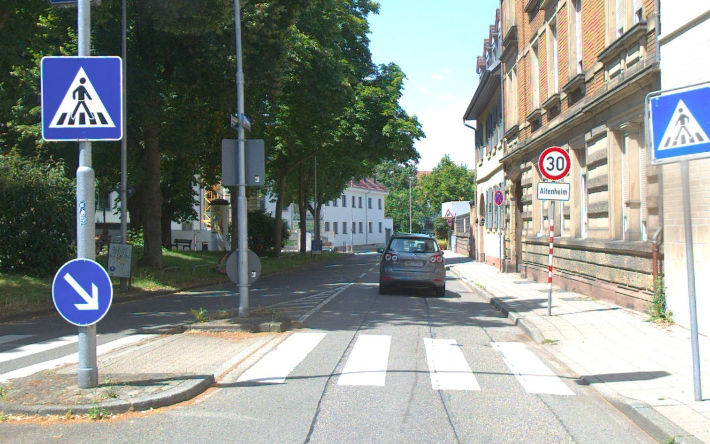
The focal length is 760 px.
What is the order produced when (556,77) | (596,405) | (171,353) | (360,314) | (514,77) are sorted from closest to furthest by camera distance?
(596,405) → (171,353) → (360,314) → (556,77) → (514,77)

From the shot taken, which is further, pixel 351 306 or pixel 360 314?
pixel 351 306

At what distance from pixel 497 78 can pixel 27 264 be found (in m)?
19.1

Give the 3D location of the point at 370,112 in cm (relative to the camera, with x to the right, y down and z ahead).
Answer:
(86, -583, 4257)

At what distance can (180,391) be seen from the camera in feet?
22.8

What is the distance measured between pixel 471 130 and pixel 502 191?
40.9ft

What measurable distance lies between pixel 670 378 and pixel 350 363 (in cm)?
363

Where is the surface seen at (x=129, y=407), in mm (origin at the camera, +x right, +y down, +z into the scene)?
(-1923, 1512, 6477)

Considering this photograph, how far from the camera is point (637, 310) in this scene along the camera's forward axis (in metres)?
13.5

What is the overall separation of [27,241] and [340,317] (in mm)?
11478

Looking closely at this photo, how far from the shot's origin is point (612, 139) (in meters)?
15.8

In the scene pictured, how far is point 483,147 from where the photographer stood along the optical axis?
40446 millimetres

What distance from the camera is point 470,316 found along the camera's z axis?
602 inches

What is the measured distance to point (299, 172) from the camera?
53702 mm

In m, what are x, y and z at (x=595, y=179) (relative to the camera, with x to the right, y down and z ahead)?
(5.47, -0.92, 17.19)

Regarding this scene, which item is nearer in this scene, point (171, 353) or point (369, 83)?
point (171, 353)

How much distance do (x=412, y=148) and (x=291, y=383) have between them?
121ft

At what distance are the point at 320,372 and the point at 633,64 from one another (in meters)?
9.20

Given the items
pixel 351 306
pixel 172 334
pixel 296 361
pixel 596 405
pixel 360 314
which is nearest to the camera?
pixel 596 405

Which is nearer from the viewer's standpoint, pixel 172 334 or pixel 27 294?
pixel 172 334

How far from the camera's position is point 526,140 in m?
25.8

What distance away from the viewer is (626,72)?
1466 cm

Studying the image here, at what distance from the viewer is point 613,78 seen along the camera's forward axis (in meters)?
15.6
